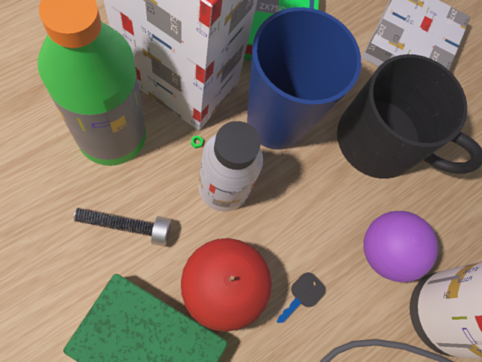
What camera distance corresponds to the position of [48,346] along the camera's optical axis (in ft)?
1.129

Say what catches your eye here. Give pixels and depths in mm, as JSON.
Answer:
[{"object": "ball", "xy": [401, 246], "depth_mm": 346}, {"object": "bottle", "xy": [92, 81], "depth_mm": 275}]

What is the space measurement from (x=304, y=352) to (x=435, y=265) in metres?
0.138

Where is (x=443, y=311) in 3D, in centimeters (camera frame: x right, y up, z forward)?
(14.7, -9.5, 33.7)

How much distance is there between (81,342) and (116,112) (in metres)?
0.160

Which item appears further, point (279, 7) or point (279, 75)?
point (279, 7)

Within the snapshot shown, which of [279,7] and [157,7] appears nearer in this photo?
[157,7]

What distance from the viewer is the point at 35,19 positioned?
0.425m

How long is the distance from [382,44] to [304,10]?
0.135m

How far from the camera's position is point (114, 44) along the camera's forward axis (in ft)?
0.913

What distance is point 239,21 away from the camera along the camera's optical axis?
31.5 centimetres

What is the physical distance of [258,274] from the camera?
323 mm

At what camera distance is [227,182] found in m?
0.323

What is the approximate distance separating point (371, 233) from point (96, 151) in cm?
22.5

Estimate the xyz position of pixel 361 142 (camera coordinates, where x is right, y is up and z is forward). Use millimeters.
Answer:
(100, 32, 385)

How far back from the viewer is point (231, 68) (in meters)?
0.375

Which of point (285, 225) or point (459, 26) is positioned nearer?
point (285, 225)

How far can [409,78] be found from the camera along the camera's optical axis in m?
0.398
